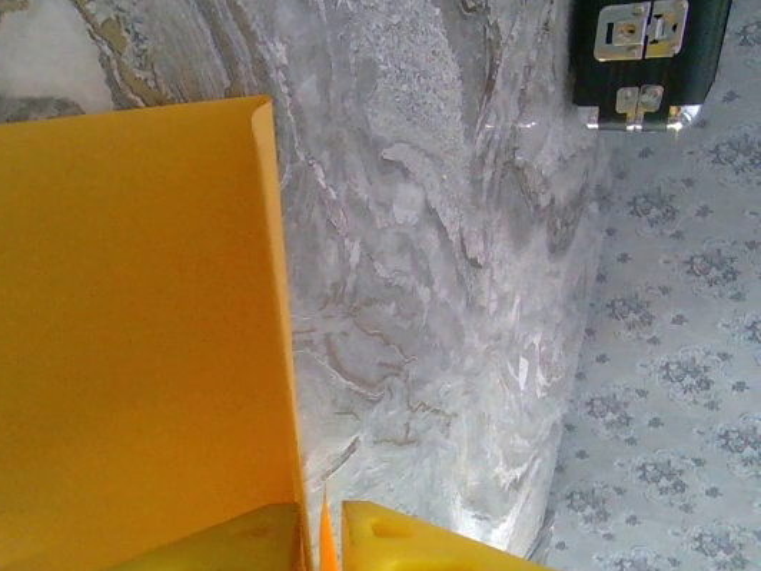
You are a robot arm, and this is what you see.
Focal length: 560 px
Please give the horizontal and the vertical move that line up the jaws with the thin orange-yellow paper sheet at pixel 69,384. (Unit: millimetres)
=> Correction is 42 millimetres to the left and 21 millimetres up.
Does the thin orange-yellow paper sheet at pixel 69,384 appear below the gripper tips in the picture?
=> No.
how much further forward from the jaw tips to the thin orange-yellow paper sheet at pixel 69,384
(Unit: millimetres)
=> About 12 millimetres along the axis.
